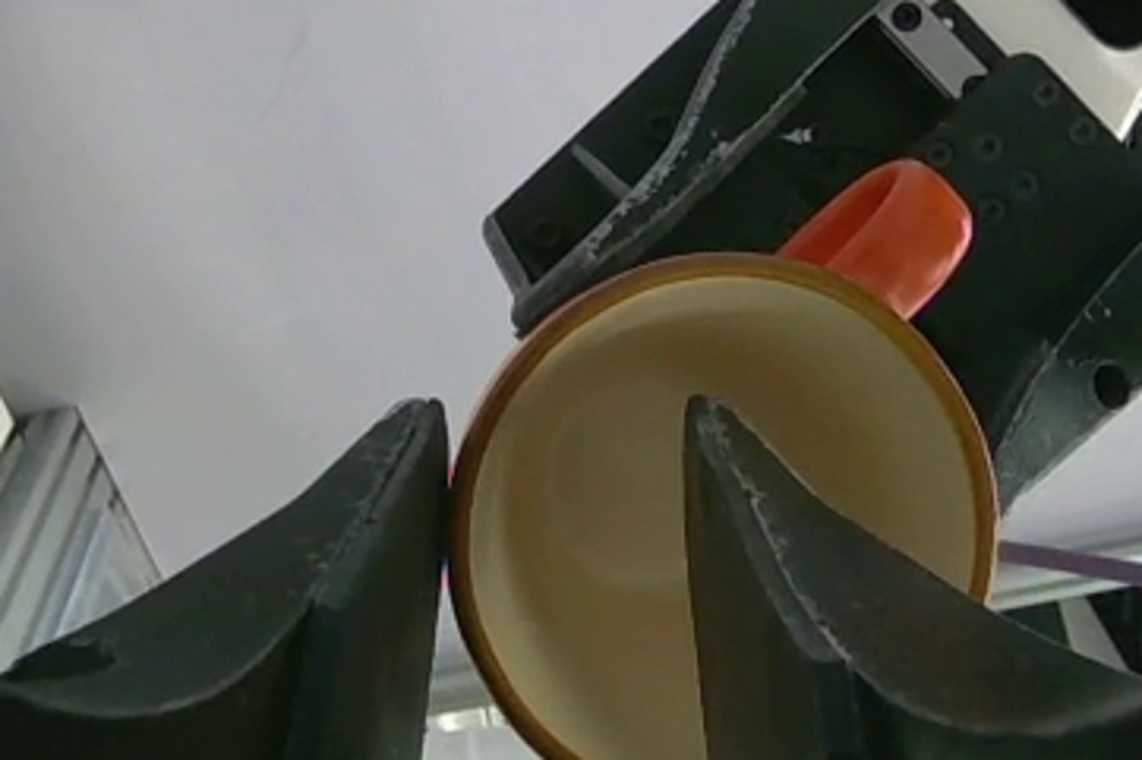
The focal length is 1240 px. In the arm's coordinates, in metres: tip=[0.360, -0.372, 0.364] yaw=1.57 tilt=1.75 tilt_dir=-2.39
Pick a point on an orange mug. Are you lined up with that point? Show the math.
Orange mug: at (569, 474)
Spot straight below the gripper: (531, 435)
Offset right in the picture ≈ 0.007 m
Offset up in the picture ≈ 0.003 m
Picture right, in the arm's axes = (cos(yaw), sin(yaw)) = (cos(1.57), sin(1.57)) = (0.001, 1.000)
Picture up, in the arm's axes = (-sin(yaw), cos(yaw)) = (-1.000, 0.001)
Move = offset right × picture right + offset up × picture up = 0.007 × (0.001, 1.000) + 0.003 × (-1.000, 0.001) = (-0.003, 0.007) m
Target = tip + move = (0.360, -0.372) + (-0.003, 0.007) = (0.357, -0.365) m
Distance to move = √((-0.003)² + 0.007²) = 0.008 m
Lined up (within 0.02 m)? 0.008 < 0.02, so yes
